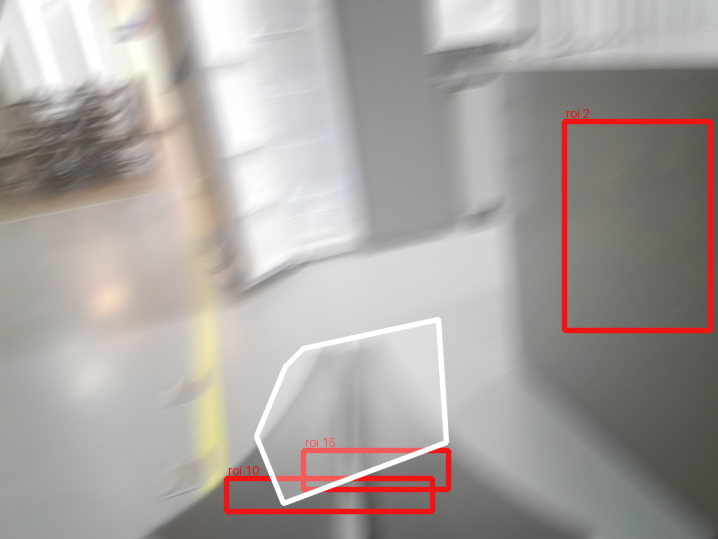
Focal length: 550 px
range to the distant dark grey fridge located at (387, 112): 2.70 metres
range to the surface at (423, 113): 2.75 metres
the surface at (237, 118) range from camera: 2.39 metres
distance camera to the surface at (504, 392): 1.61 metres
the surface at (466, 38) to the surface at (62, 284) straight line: 2.68 metres
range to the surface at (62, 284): 3.17 metres
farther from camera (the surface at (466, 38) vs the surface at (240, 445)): the surface at (466, 38)
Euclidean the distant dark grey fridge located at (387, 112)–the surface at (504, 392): 1.54 metres
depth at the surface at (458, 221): 3.08 metres
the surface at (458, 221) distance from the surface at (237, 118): 1.36 metres
